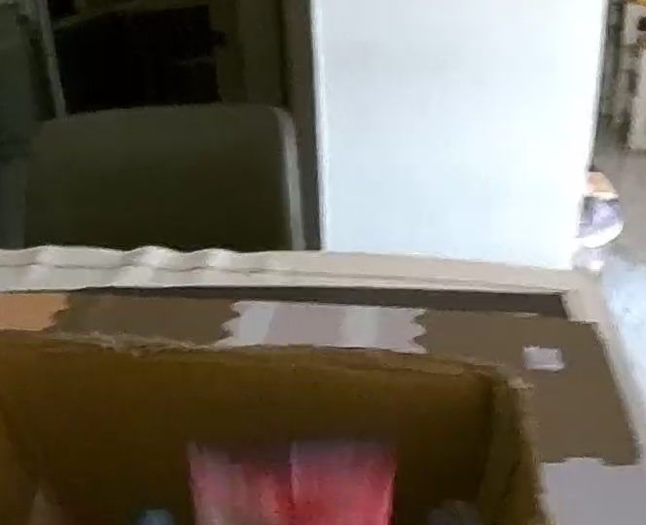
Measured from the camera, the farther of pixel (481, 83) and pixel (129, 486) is pixel (481, 83).
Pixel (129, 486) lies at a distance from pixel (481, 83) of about 1.13 metres.
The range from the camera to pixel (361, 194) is 1.36 metres.
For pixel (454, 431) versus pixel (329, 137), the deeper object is pixel (329, 137).
